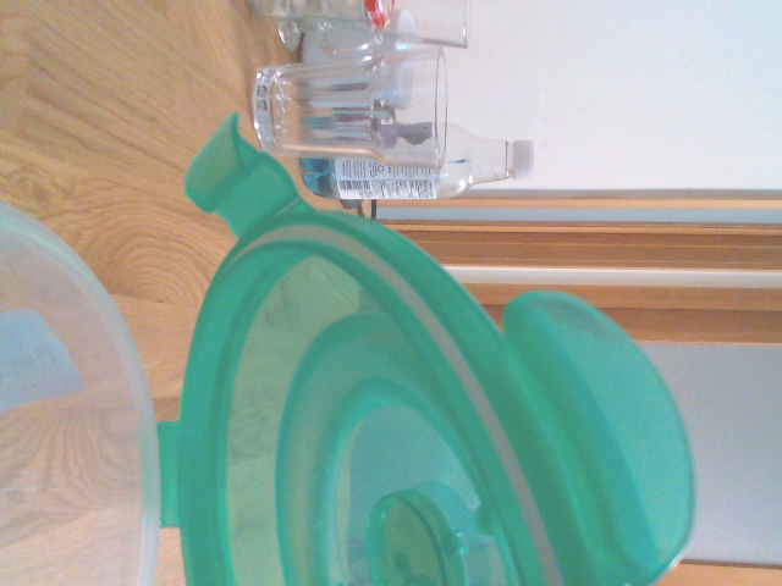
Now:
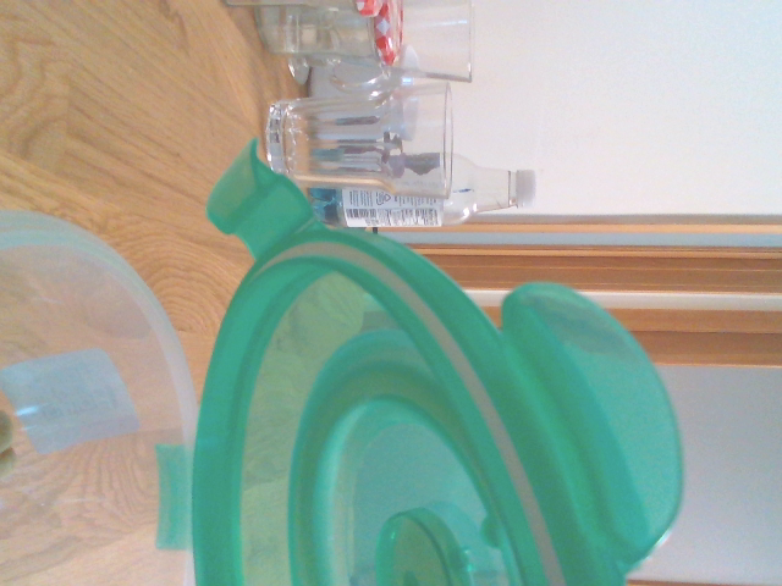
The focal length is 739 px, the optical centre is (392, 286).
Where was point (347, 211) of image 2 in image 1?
[340, 183]
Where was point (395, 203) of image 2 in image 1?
[388, 174]
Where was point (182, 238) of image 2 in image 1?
[159, 207]
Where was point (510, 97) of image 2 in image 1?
[512, 67]
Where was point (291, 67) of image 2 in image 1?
[281, 33]
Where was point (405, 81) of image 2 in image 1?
[399, 47]
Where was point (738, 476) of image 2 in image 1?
[742, 454]
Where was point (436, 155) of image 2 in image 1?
[429, 124]
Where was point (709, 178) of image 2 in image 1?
[716, 152]
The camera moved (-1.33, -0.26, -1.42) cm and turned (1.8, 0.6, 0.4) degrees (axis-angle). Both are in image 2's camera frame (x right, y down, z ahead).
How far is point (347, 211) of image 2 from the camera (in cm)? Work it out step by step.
In image 1: (340, 183)
Lens distortion: small
Without the rotation = (340, 183) rotated by (-1.8, -0.6, -0.4) degrees = (332, 207)
Disparity in x = 332 − 347 = -15 px
Pixels from centre = 332 − 392 = -60 px
Depth = (focal length × move right − pixels from centre × move ahead) ÷ disparity = (739 × (-1.33) − (-60) × (-1.42)) ÷ (-15) = (-982.87 − 85.2) ÷ (-15) = -1068.07 ÷ (-15) = 71.2 cm
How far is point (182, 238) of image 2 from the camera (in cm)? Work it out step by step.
In image 1: (159, 207)
Lens distortion: small
Without the rotation = (159, 207) rotated by (-1.8, -0.6, -0.4) degrees = (151, 232)
Disparity in x = 151 − 182 = -31 px
Pixels from centre = 151 − 392 = -241 px
Depth = (focal length × move right − pixels from centre × move ahead) ÷ disparity = (739 × (-1.33) − (-241) × (-1.42)) ÷ (-31) = (-982.87 − 342.22) ÷ (-31) = -1325.09 ÷ (-31) = 42.7 cm
